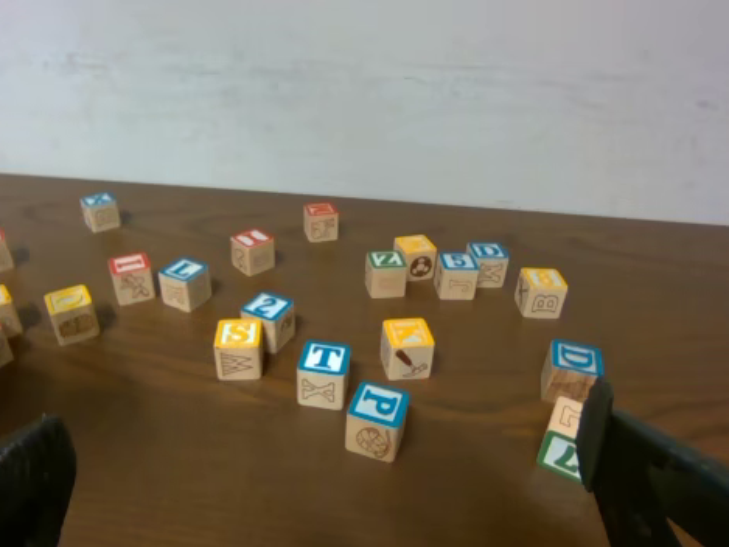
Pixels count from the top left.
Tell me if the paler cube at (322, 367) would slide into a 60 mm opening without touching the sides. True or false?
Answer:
True.
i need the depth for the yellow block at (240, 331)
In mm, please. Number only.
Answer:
346
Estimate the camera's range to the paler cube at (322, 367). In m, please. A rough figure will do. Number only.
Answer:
0.31
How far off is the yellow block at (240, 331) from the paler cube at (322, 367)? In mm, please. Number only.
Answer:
68
